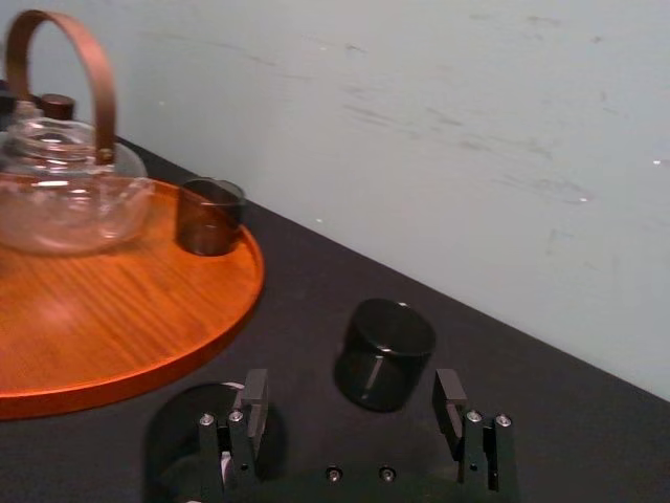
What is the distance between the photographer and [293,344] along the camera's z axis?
346mm

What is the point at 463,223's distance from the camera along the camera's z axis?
0.464 meters

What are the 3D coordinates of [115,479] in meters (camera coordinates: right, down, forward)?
(-0.118, 0.118, 0.218)

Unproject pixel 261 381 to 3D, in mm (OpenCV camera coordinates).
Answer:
(-31, 50, 166)

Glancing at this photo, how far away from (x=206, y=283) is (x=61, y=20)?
0.231 m

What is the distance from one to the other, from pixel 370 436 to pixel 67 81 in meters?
0.744

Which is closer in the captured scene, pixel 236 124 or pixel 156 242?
pixel 156 242

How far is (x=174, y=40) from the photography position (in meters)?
0.561

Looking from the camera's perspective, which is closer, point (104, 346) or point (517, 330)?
point (104, 346)

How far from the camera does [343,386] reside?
0.311m

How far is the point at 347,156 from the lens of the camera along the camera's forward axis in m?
0.502

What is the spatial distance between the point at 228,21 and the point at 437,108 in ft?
0.953

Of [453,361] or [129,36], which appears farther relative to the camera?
[129,36]

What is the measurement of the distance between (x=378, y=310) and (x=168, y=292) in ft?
0.592

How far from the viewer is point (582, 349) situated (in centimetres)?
44.7

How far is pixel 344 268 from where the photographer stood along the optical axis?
1.573ft

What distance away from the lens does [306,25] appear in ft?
1.550

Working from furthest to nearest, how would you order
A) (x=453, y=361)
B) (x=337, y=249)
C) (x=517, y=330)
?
(x=337, y=249), (x=517, y=330), (x=453, y=361)

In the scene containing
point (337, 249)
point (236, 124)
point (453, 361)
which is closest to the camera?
point (453, 361)

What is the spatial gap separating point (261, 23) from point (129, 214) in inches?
11.72

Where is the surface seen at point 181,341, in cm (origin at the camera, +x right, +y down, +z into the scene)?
(-11.7, 6.3, 30.9)

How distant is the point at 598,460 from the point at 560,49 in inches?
13.89

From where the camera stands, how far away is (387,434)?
0.290 metres
